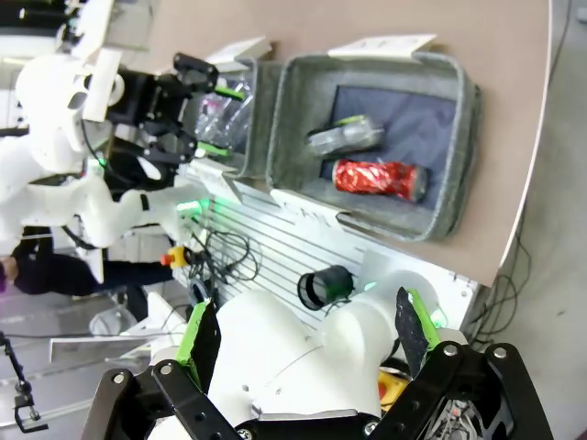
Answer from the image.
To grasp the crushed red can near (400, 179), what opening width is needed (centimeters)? 4.4
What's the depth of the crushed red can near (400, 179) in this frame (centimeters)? 44.8
